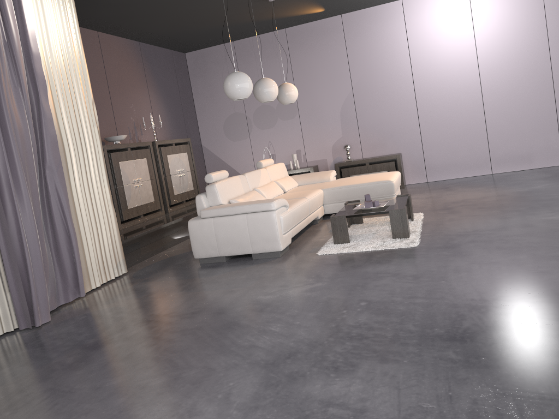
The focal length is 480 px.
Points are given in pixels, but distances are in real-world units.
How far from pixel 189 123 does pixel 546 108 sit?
5925 millimetres

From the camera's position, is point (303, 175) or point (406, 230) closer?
point (406, 230)

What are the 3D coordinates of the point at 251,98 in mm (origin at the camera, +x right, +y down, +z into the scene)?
(-502, -1588, 8805)

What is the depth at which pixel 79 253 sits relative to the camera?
14.1 ft

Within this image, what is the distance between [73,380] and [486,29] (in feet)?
24.2

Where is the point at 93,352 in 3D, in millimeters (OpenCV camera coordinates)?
(-1115, 997, 2892)

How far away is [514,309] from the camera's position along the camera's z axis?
251cm

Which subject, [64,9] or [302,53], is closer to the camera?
[64,9]

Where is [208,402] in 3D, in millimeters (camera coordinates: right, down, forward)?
(-307, 933, 2081)

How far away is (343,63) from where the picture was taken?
8.22 metres

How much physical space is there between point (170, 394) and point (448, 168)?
21.9 feet

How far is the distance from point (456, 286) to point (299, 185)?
13.2 feet

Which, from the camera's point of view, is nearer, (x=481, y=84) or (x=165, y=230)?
(x=165, y=230)

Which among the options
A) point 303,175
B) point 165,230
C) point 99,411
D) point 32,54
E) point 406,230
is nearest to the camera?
point 99,411

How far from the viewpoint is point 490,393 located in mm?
1800

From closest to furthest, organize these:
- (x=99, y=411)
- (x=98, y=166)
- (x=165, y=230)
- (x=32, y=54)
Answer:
(x=99, y=411)
(x=32, y=54)
(x=98, y=166)
(x=165, y=230)

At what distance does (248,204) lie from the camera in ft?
14.8

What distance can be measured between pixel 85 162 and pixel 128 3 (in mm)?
2356

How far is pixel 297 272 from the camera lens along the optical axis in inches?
153

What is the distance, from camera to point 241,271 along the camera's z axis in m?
4.22

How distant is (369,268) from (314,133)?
509cm

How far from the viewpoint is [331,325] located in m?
2.69

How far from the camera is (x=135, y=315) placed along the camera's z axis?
3.47 metres
